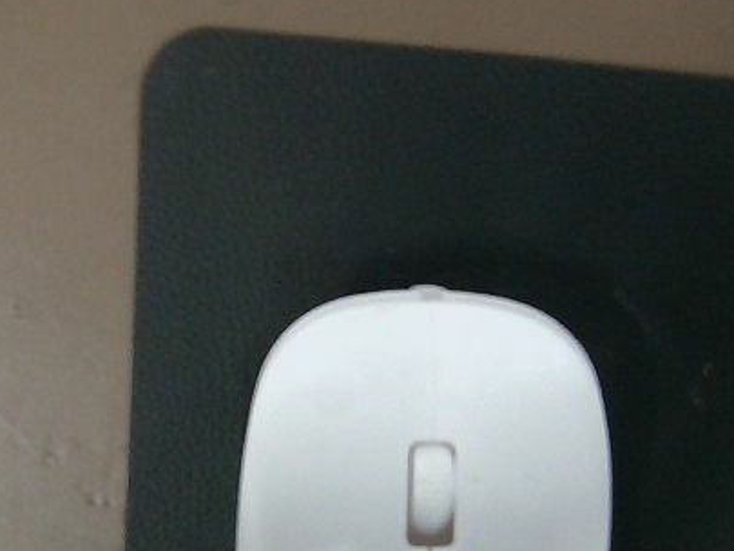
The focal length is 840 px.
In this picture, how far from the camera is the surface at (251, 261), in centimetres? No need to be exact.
15 centimetres.

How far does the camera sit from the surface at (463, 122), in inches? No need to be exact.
6 inches.

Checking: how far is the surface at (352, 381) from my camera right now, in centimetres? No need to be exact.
12 centimetres.

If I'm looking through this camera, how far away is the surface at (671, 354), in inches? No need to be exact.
6 inches.

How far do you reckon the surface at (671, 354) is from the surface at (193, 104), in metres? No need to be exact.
0.09 metres.

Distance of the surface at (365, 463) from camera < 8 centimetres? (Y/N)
N.

